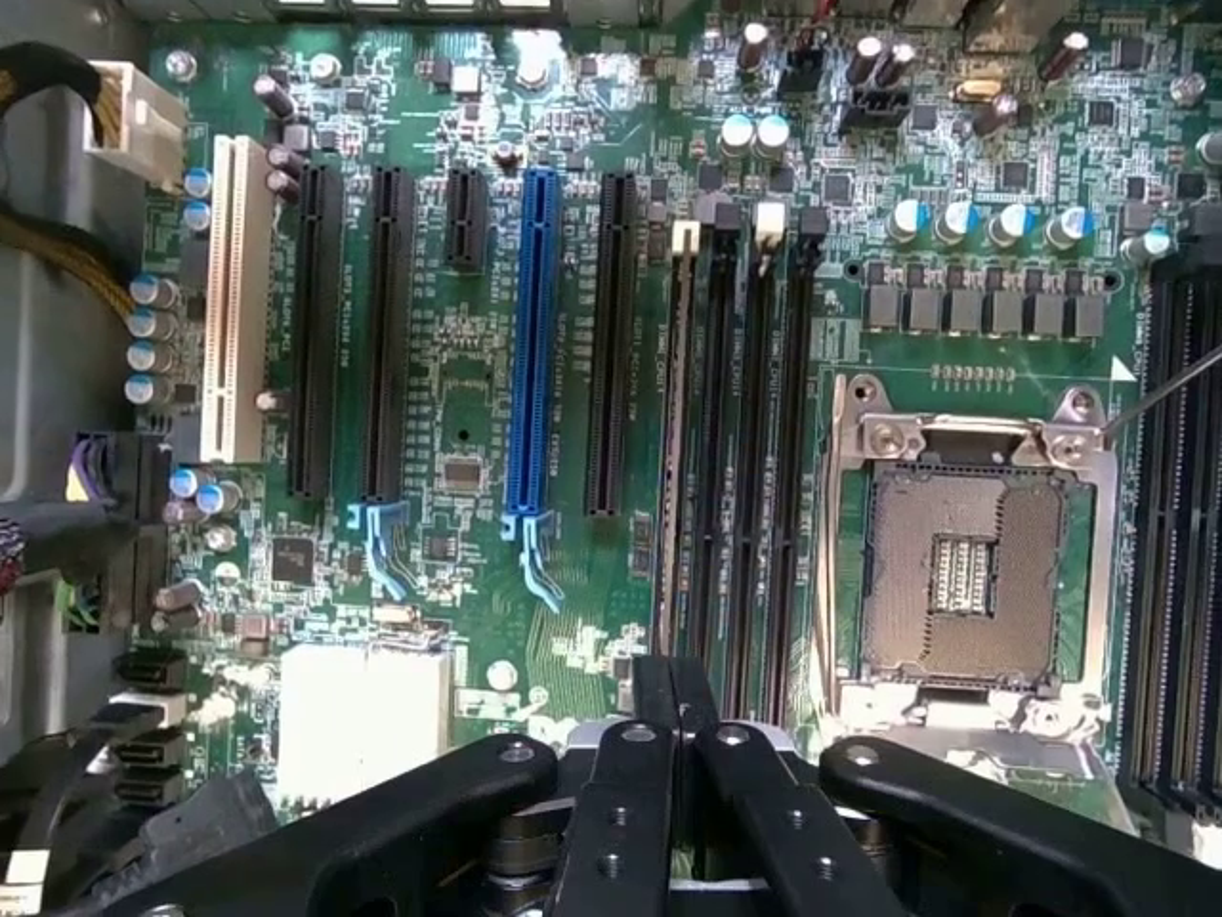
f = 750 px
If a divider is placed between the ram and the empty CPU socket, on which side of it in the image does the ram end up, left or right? left
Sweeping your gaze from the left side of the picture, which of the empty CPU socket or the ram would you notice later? the empty CPU socket
